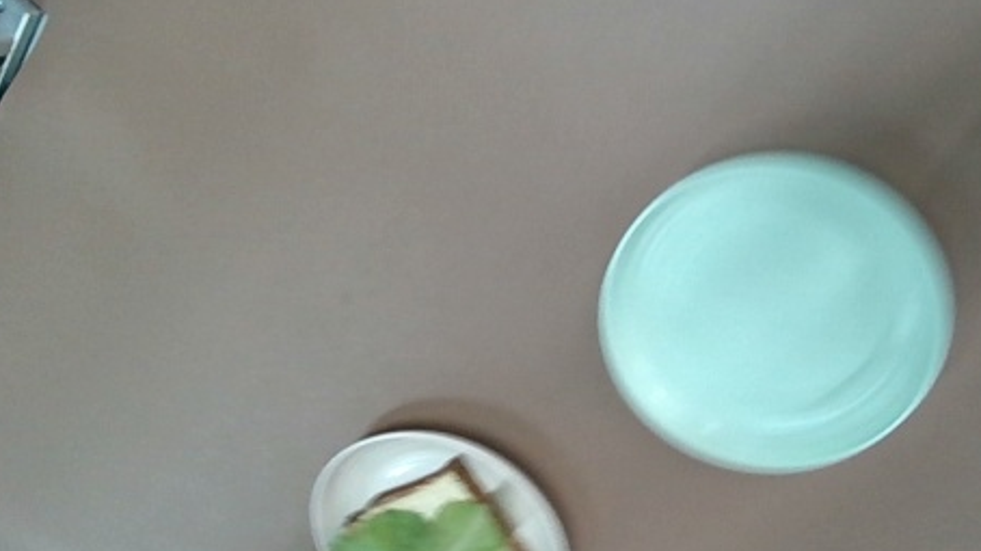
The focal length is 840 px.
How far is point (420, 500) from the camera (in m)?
0.615
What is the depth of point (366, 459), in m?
0.616
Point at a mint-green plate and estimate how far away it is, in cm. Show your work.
Position in the image: (776, 310)
Edge pixels: (656, 433), (896, 193)
Apparent size = √((896 − 656)² + (433 − 193)²) = 339 px
Real size ≈ 20.5 cm
Depth = focal length × real size ÷ apparent size = 840 × 20.5 ÷ 339 = 50.8 cm
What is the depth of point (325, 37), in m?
0.500
